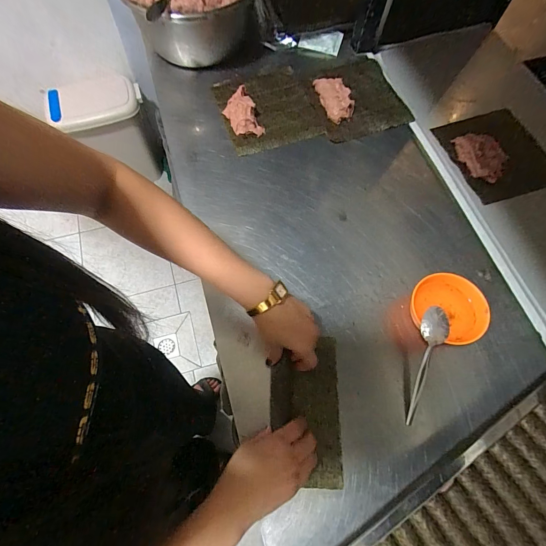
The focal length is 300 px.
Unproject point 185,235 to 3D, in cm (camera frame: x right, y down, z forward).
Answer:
(-9.7, -3.9, 33.1)

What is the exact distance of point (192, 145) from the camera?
618mm

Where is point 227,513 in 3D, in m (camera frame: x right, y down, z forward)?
(-0.045, 0.236, 0.280)

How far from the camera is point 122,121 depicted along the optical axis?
4.161 ft

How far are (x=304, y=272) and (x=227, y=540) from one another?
0.363 metres

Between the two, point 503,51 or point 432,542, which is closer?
point 432,542

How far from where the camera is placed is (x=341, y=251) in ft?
1.750

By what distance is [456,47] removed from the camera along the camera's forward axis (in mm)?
729

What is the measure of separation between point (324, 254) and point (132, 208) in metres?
0.323

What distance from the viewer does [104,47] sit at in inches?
46.28

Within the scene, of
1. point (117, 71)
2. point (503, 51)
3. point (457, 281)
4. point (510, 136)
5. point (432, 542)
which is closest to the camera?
point (432, 542)

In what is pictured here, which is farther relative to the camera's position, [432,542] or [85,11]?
[85,11]

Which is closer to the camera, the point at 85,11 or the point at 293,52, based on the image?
the point at 293,52

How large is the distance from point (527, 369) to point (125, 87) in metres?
1.520

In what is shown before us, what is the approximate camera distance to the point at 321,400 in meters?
0.430

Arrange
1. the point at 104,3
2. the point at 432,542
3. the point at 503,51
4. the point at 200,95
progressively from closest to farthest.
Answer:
1. the point at 432,542
2. the point at 200,95
3. the point at 503,51
4. the point at 104,3

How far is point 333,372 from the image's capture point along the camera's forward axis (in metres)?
0.442

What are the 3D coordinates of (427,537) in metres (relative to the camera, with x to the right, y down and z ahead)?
(0.180, 0.313, 0.348)

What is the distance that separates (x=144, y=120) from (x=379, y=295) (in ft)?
4.024

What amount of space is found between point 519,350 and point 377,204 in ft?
1.040

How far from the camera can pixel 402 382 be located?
44.0cm

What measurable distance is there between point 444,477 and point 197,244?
40.0 cm

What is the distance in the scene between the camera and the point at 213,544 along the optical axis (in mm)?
263
